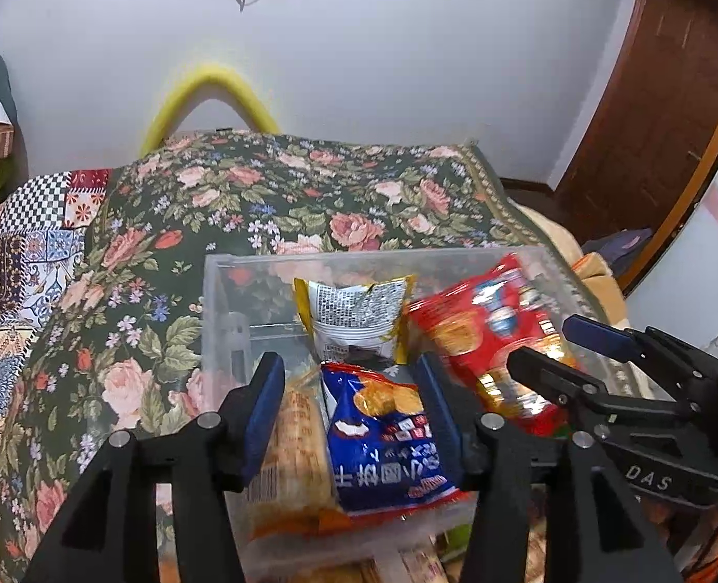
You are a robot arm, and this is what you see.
Operator: From where this photo was taken, how far away is the point at (524, 122)? (Unit: millimeters) A rough figure will do. Reply in plain English.
Robot: Maybe 1461mm.
Operator: From where this photo was taken, how far away is the point at (349, 189)? (Unit: millimeters) A rough figure will do. Reply in plain English.
Robot: Maybe 424mm.
Operator: From where this photo was taken, how far away is the point at (316, 286)? (Unit: millimeters) A rough figure will do. Reply in plain English.
Robot: Maybe 185mm.
Operator: From where this photo was taken, how far away is the point at (322, 206)? (Unit: millimeters) A rough figure will do. Reply in plain English.
Robot: Maybe 354mm.
Operator: From where this photo was taken, how far away is the point at (450, 105)? (Unit: millimeters) A rough figure will do. Reply in plain English.
Robot: Maybe 1284mm.
